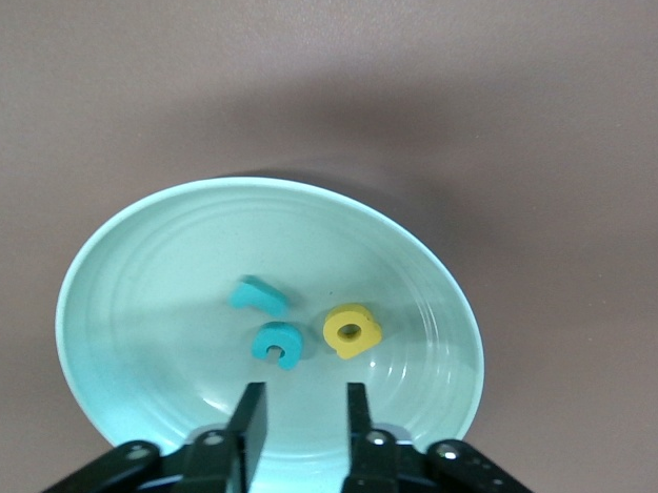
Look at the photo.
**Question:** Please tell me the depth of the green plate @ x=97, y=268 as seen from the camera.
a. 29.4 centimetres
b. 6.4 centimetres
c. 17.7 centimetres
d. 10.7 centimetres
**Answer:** c

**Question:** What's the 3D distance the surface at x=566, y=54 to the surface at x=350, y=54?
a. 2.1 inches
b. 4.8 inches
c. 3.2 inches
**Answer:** c

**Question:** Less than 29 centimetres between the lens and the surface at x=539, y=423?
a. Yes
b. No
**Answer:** a

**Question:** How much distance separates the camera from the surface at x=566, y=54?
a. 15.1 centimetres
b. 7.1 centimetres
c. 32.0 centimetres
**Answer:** a

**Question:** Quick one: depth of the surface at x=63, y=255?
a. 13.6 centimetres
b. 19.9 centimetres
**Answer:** b

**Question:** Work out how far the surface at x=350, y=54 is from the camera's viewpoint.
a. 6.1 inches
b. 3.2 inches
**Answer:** a

